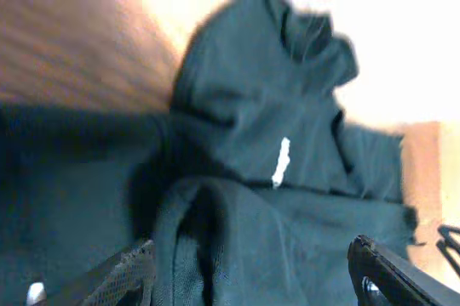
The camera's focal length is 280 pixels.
1. Which way should I jog the tool to line it up with the black fabric seen at (234, 170), left or right?
left
2. Determine the axial distance between the fingertips and the black fabric seen at (234, 170). Roughly is fine. Write numbers in words.
five inches
